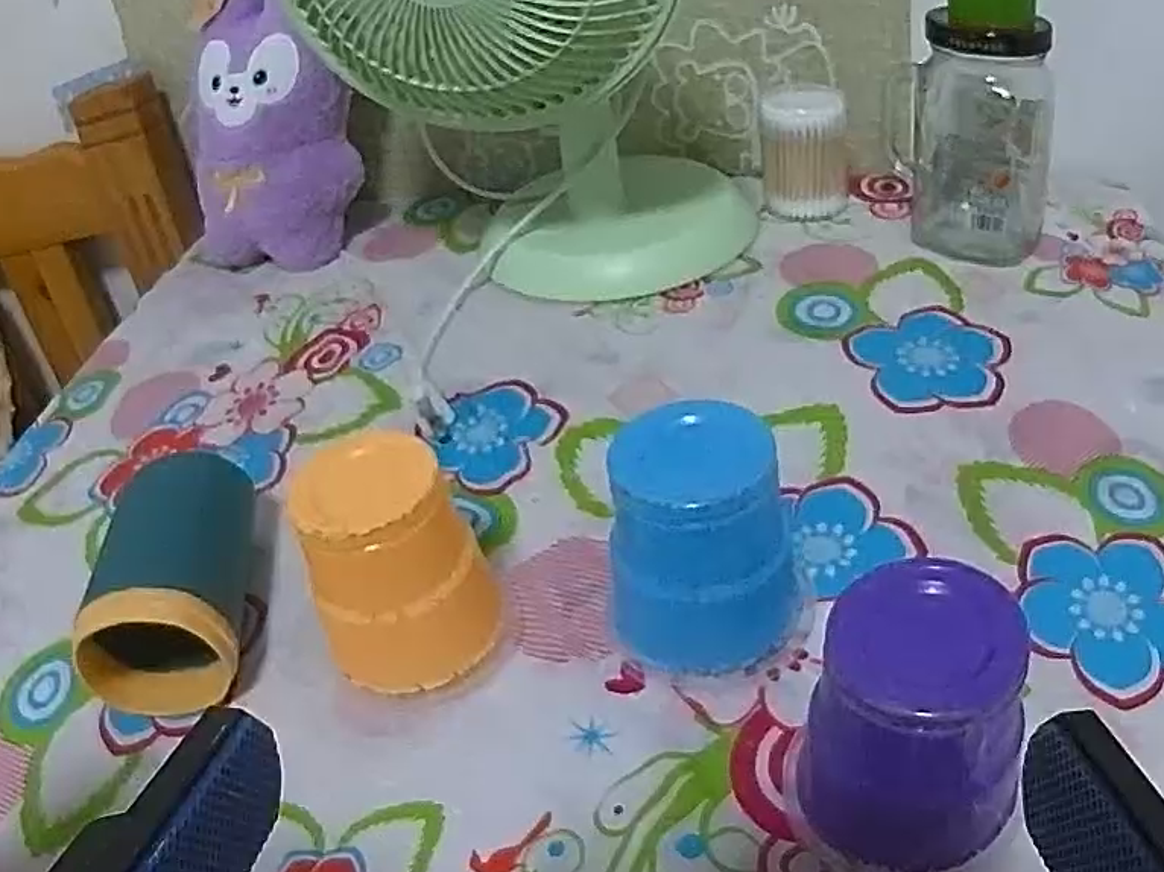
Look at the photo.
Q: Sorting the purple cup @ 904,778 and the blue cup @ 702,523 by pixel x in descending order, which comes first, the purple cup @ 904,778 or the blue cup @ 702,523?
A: the purple cup
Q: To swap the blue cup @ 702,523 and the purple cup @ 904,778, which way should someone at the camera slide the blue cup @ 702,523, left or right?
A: right
